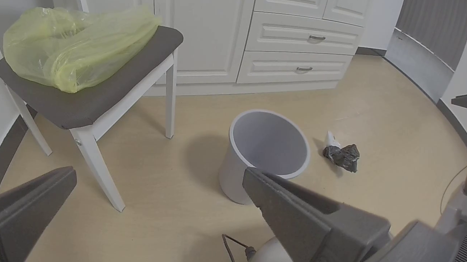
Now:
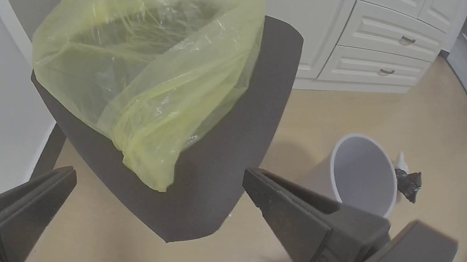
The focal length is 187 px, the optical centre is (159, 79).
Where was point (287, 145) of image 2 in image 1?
[213, 138]
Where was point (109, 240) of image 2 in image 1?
[55, 228]
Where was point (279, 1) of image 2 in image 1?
[186, 21]
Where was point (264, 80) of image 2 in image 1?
[140, 56]
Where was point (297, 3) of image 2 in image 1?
[201, 21]
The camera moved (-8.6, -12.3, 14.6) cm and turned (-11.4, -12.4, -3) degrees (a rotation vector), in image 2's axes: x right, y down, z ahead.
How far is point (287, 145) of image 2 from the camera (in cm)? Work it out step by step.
In image 1: (213, 138)
Lens distortion: too large to triangulate
Estimated depth: about 55.7 cm
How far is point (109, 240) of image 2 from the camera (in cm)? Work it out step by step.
In image 1: (55, 228)
Lens distortion: too large to triangulate
Estimated depth: about 42.2 cm
